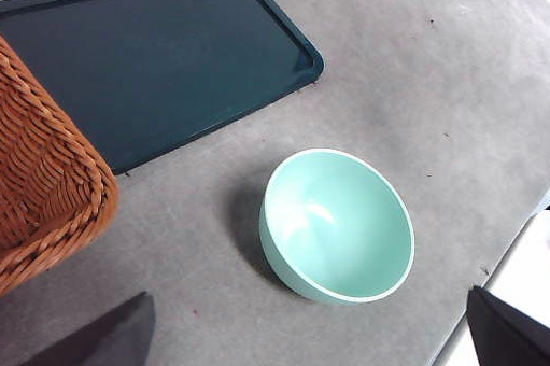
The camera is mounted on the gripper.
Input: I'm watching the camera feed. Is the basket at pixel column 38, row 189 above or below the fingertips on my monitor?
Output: above
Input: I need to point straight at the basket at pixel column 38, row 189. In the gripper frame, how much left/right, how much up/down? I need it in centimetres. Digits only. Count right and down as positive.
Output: (-16.4, 3.4)
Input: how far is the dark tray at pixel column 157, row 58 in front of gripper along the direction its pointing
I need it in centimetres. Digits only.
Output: 32.0
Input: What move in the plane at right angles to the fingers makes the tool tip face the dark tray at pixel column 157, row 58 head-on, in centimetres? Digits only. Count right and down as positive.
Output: (-13.2, -2.7)
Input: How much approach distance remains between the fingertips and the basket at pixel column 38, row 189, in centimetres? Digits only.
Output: 16.8
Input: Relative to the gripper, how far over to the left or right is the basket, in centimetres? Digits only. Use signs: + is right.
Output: -16.4
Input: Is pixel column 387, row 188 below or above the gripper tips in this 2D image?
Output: above
